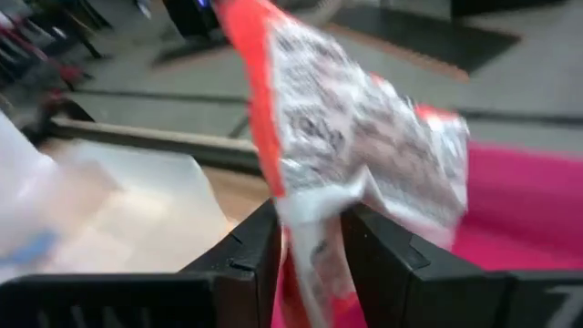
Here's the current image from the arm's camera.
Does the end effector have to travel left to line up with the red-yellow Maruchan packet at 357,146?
no
